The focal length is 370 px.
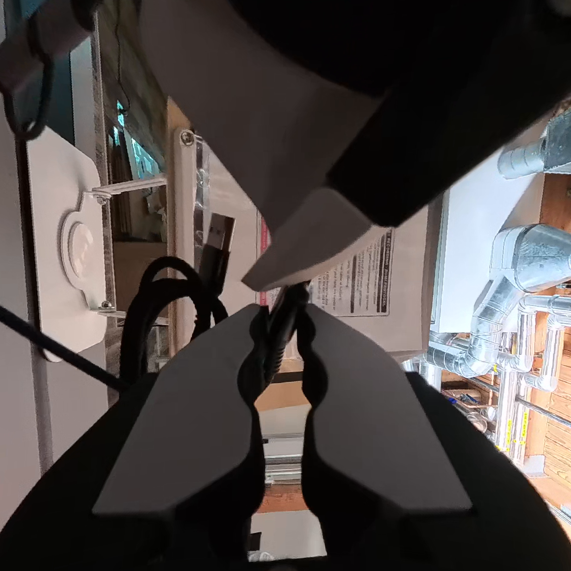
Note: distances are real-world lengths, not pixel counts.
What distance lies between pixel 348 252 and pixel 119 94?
11.614ft

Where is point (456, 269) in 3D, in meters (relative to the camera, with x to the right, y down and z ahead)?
(1.302, -0.106, 2.855)

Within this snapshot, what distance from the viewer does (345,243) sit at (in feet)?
0.249

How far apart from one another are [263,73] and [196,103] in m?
0.016

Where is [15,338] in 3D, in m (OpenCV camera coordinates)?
(-0.226, 0.046, 0.310)

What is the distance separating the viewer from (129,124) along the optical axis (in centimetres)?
328.6

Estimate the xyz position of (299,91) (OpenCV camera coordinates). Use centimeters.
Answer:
(0.2, -3.3, 7.0)

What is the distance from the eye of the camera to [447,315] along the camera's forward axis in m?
2.859

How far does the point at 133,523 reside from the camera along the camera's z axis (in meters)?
0.058

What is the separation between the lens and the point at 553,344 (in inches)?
100.28

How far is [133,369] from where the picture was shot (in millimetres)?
137

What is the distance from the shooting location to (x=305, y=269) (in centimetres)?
8.8

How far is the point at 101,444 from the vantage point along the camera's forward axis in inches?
2.86

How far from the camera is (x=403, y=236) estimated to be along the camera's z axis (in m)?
0.474

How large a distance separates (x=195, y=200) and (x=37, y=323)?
18.7 centimetres
